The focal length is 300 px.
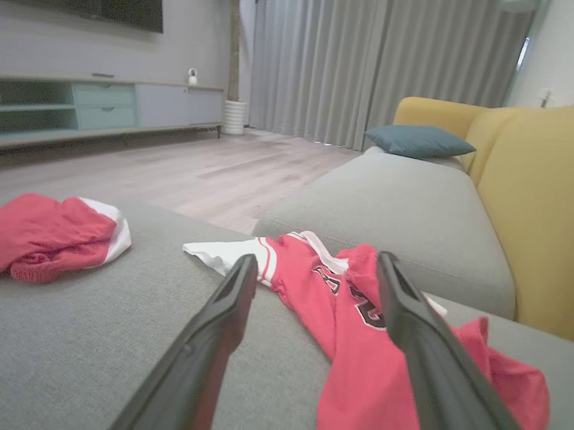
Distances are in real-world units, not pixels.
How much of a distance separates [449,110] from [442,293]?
2.388 metres

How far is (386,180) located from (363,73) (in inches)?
115.48

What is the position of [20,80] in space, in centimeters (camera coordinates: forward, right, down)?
(185.9, -156.5, -78.9)

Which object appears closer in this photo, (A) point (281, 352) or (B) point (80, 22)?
(A) point (281, 352)

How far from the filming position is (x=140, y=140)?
2.758 meters

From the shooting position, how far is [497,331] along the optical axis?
0.318 m

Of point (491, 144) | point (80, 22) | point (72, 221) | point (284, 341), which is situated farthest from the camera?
point (80, 22)

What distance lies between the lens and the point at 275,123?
4.114 meters

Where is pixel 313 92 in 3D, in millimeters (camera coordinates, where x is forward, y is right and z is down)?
(3760, 328, -1508)

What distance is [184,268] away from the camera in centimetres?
37.3

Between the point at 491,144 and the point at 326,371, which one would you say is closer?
the point at 326,371

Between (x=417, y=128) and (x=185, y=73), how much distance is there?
7.845ft

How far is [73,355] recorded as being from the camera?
0.808 feet

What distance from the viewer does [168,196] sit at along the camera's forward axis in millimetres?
1612

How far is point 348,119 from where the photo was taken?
3.637 m

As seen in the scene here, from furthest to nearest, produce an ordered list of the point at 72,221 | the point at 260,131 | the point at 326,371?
the point at 260,131 > the point at 72,221 > the point at 326,371

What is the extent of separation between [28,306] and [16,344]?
0.166 ft

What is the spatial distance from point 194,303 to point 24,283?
0.611ft

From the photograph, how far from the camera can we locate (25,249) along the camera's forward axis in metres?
0.317

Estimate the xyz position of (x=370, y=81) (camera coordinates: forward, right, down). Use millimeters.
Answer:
(3407, 953, -1520)

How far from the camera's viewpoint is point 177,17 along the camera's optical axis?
2.854 meters

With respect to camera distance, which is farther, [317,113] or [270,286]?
[317,113]

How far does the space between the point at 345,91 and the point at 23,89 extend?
2.914m
